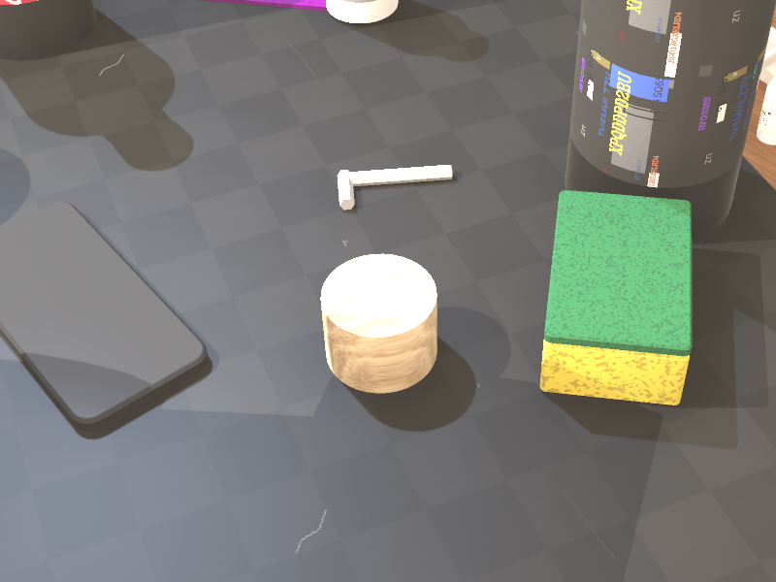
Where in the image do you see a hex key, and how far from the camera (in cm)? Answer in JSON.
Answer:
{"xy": [386, 177], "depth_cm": 68.1}

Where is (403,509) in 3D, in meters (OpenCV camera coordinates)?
(0.006, 0.093, 0.538)

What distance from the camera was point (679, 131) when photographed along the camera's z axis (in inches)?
23.31

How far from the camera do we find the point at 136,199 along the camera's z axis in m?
0.683

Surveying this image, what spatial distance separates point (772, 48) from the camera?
233.0cm

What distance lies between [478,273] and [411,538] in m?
0.160

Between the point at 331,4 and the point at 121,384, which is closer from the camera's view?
the point at 121,384

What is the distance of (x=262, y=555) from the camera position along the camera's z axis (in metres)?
0.525

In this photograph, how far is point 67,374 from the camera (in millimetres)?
586

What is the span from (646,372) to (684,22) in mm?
153

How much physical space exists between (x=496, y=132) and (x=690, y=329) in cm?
20.7

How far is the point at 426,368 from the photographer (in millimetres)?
587

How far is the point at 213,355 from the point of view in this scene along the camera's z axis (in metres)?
0.603

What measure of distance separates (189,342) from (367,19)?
28.2 centimetres

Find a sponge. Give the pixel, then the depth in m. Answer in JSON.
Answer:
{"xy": [619, 298], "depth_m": 0.566}

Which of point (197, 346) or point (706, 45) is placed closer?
point (706, 45)

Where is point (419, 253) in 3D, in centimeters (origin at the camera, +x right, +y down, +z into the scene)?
(1.6, -1.9, 64.7)

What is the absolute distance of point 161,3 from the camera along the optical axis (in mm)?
816
